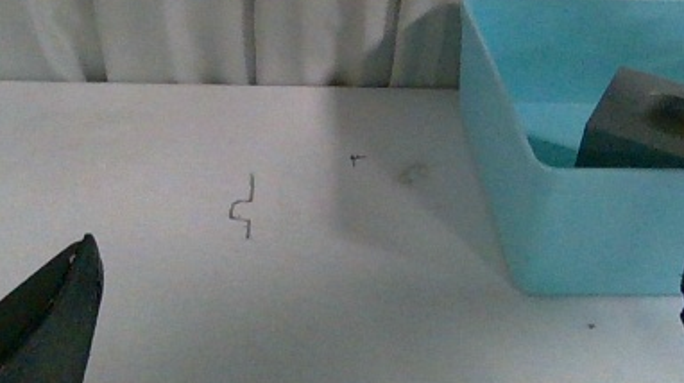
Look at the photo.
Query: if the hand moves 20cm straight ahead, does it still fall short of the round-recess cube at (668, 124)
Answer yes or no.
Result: yes
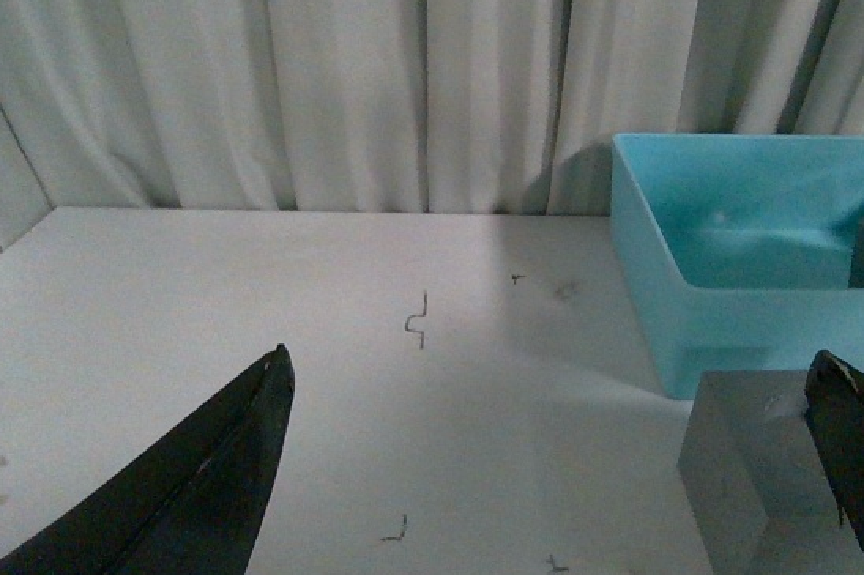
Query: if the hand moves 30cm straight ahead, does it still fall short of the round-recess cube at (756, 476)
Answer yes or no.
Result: no
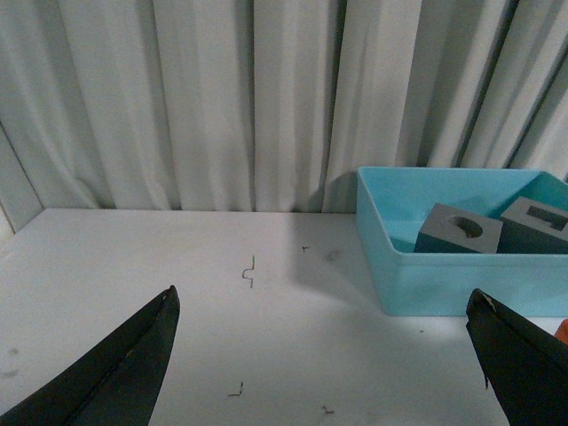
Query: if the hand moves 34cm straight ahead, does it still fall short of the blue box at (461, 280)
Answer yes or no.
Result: no
